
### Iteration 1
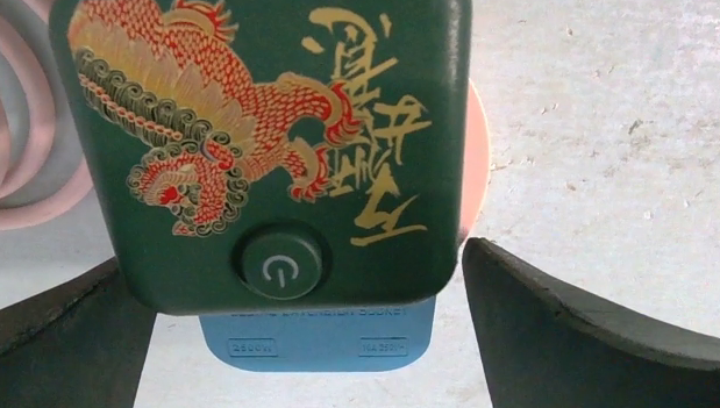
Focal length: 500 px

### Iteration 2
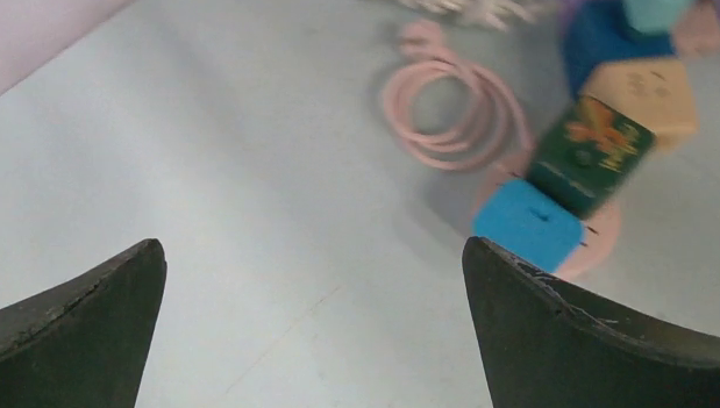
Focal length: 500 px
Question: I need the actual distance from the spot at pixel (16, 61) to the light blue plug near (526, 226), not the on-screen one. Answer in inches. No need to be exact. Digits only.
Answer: 20

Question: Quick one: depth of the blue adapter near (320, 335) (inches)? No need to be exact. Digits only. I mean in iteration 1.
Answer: 5

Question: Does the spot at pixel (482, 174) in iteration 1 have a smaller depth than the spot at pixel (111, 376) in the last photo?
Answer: no

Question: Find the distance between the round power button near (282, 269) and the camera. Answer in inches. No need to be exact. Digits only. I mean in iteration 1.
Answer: 3

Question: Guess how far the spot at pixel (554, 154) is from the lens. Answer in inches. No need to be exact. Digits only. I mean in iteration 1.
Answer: 7

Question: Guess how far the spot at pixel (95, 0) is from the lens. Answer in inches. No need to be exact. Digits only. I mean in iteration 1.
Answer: 2

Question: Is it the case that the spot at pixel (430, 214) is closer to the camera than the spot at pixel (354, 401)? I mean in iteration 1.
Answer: yes

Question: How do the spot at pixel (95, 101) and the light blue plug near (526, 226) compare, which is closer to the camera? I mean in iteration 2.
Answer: light blue plug near (526, 226)

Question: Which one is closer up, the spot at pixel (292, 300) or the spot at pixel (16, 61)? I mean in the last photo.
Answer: spot at pixel (292, 300)

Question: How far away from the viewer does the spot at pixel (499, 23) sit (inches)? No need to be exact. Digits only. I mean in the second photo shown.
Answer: 18

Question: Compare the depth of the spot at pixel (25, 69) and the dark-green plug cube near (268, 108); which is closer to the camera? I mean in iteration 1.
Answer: dark-green plug cube near (268, 108)

